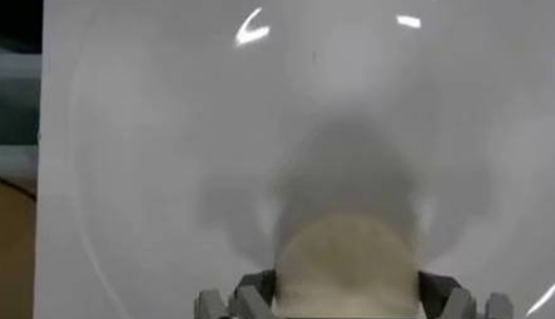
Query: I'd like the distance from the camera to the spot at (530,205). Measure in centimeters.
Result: Its depth is about 22.9 cm.
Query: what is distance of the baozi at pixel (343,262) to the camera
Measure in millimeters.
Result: It's about 228 mm away.
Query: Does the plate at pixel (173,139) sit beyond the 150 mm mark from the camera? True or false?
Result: true
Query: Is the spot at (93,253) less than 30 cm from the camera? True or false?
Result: true
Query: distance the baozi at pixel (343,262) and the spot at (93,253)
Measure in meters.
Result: The distance is about 0.134 m.
